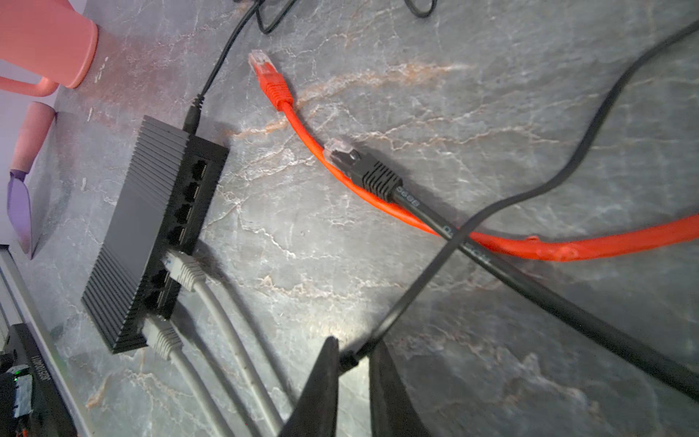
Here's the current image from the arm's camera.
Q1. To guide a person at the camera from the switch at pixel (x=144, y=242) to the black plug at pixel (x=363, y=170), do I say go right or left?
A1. right

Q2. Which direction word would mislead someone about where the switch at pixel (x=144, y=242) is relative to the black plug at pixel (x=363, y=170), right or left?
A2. right

